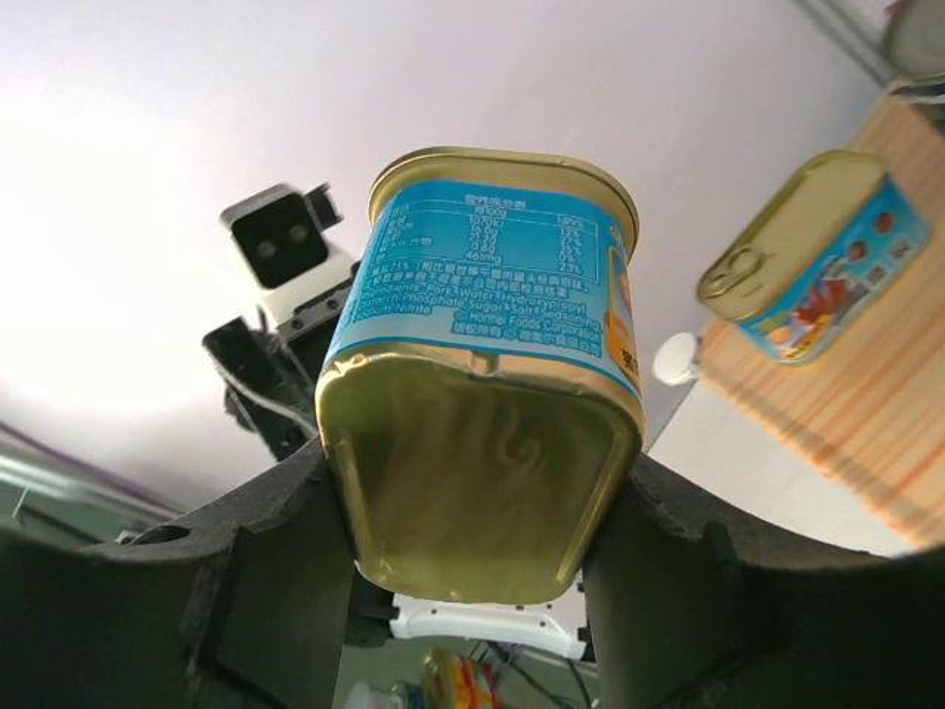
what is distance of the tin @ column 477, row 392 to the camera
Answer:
Close to 3.3 inches.
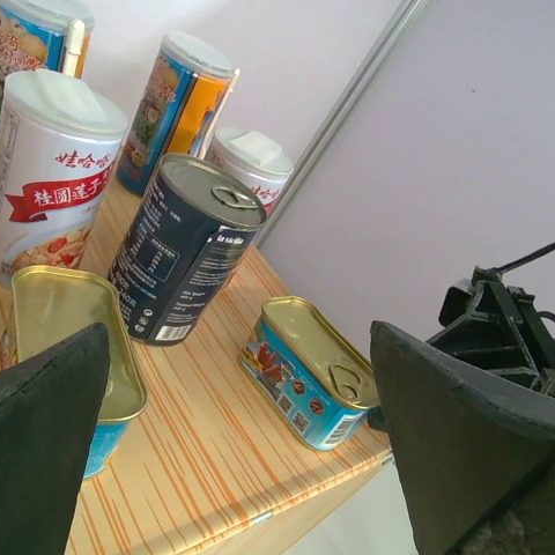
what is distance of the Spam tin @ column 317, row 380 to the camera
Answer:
Close to 10.9 inches.
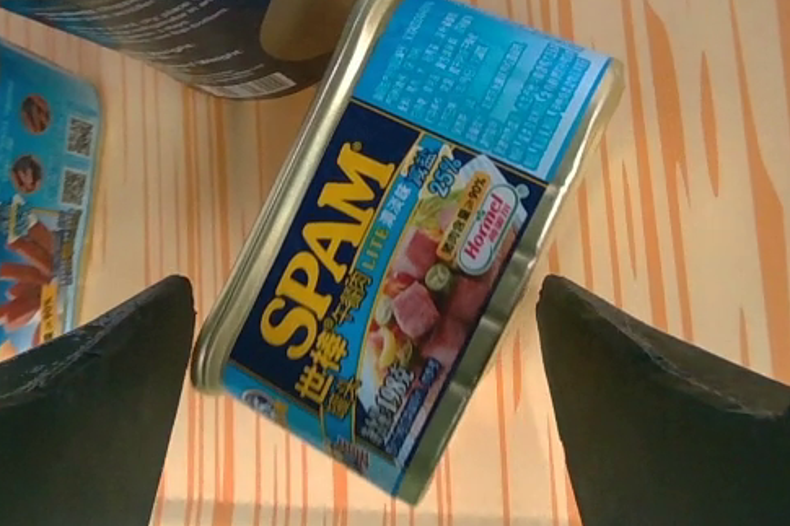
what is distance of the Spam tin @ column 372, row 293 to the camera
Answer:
Close to 4.6 inches.
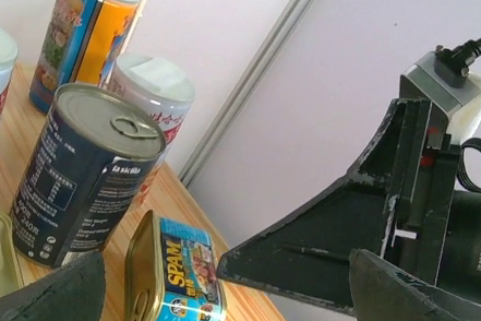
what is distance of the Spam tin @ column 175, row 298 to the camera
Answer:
Close to 10.1 inches.
